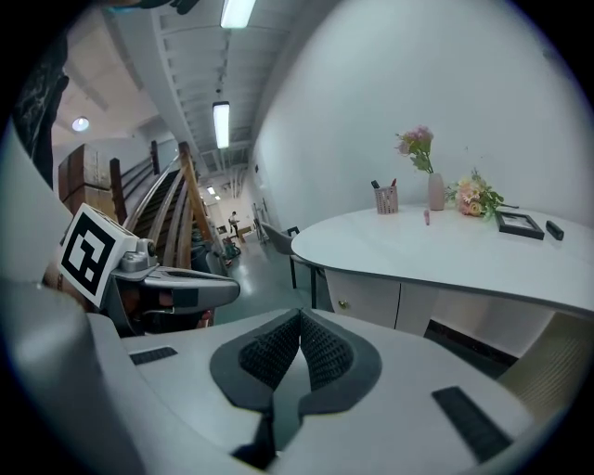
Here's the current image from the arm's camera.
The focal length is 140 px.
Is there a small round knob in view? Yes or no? Yes
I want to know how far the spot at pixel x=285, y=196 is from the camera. 2018 mm
